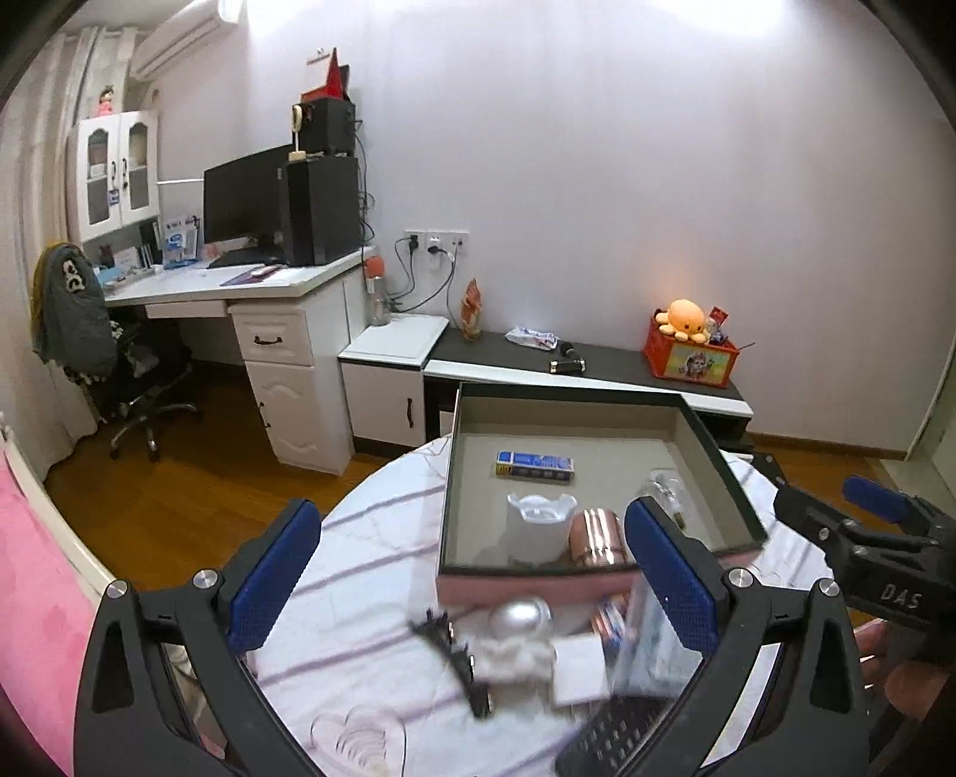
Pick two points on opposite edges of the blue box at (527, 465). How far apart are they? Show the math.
Real size ≈ 8.1 cm
Edges: (495, 462), (574, 471)
Size in pixels = √((574 - 495)² + (471 - 462)²) = 80 px
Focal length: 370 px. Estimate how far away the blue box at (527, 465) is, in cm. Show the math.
Distance from the camera = focal length × real size / size in pixels = 370 × 8.1 / 80 = 37.5 cm
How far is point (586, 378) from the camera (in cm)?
117.3
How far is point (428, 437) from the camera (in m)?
1.331
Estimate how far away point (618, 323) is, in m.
1.349
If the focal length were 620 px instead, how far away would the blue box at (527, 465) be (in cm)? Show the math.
Distance from the camera = focal length × real size / size in pixels = 620 × 8.1 / 80 = 62.8 cm
